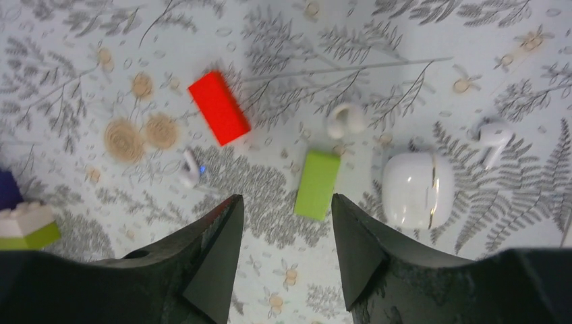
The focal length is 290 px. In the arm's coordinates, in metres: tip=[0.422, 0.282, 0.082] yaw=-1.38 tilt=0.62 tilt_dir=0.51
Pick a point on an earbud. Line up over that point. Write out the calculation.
Earbud: at (495, 133)
Going straight down, the gripper lands at: (308, 165)
Gap right in the image ≈ 0.116 m
Gap up in the image ≈ 0.027 m
Image right, in the arm's axes = (cos(yaw), sin(yaw)) = (cos(-1.38), sin(-1.38)) = (0.190, -0.982)
Image up, in the arm's axes = (-sin(yaw), cos(yaw)) = (0.982, 0.190)
Move = gap right × image right + gap up × image up = 0.116 × (0.190, -0.982) + 0.027 × (0.982, 0.190) = (0.049, -0.109) m
New position = tip + move = (0.422, 0.282) + (0.049, -0.109) = (0.471, 0.173) m
Distance to move = √(0.049² + (-0.109)²) = 0.120 m
Already lined up (within 0.02 m)? 0.120 ≥ 0.02, so no
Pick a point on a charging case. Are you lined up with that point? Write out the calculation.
Charging case: at (417, 182)
Going straight down, the gripper lands at: (308, 165)
Gap right in the image ≈ 0.073 m
Gap up in the image ≈ -0.004 m
Image right, in the arm's axes = (cos(yaw), sin(yaw)) = (cos(-1.38), sin(-1.38)) = (0.190, -0.982)
Image up, in the arm's axes = (-sin(yaw), cos(yaw)) = (0.982, 0.190)
Move = gap right × image right + gap up × image up = 0.073 × (0.190, -0.982) + (-0.004) × (0.982, 0.190) = (0.010, -0.072) m
New position = tip + move = (0.422, 0.282) + (0.010, -0.072) = (0.432, 0.210) m
Distance to move = √(0.010² + (-0.072)²) = 0.073 m
Lined up (within 0.02 m)? 0.073 ≥ 0.02, so no
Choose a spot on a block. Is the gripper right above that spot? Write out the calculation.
Block: at (209, 90)
Going straight down, the gripper lands at: (308, 165)
Gap right in the image ≈ -0.071 m
Gap up in the image ≈ 0.052 m
Image right, in the arm's axes = (cos(yaw), sin(yaw)) = (cos(-1.38), sin(-1.38)) = (0.190, -0.982)
Image up, in the arm's axes = (-sin(yaw), cos(yaw)) = (0.982, 0.190)
Move = gap right × image right + gap up × image up = -0.071 × (0.190, -0.982) + 0.052 × (0.982, 0.190) = (0.038, 0.080) m
New position = tip + move = (0.422, 0.282) + (0.038, 0.080) = (0.460, 0.362) m
Distance to move = √(0.038² + 0.080²) = 0.089 m
Lined up (within 0.02 m)? 0.089 ≥ 0.02, so no
